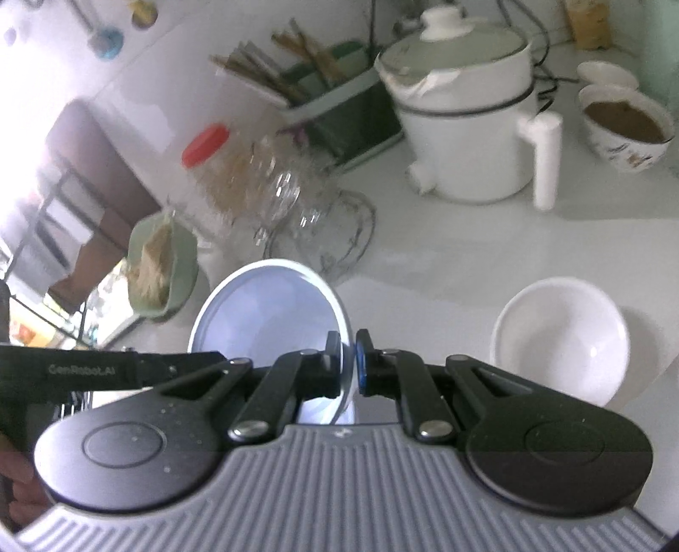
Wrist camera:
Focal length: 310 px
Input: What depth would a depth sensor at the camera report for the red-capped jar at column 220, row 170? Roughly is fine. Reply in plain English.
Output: Relative to the camera, the red-capped jar at column 220, row 170 sits at a depth of 42 centimeters.
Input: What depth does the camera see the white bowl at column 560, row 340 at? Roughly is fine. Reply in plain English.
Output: As far as I can tell, the white bowl at column 560, row 340 is 23 centimeters from the camera.
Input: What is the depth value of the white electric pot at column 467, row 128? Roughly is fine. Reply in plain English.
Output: The camera is separated from the white electric pot at column 467, row 128 by 26 centimeters.
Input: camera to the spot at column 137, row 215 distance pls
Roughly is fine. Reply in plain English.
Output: The camera's distance to the spot at column 137, row 215 comes out to 45 centimeters.
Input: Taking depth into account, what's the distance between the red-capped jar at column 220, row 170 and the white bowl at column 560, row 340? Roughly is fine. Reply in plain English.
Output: Between the red-capped jar at column 220, row 170 and the white bowl at column 560, row 340, the distance is 48 centimeters.
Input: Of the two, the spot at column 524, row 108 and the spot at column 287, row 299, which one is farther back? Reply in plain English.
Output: Comparing how far the spot at column 524, row 108 and the spot at column 287, row 299 are from the camera, the farther is the spot at column 524, row 108.
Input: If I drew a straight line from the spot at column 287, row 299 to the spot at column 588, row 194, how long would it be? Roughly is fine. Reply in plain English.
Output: The spot at column 588, row 194 lies at a distance from the spot at column 287, row 299 of about 37 centimeters.
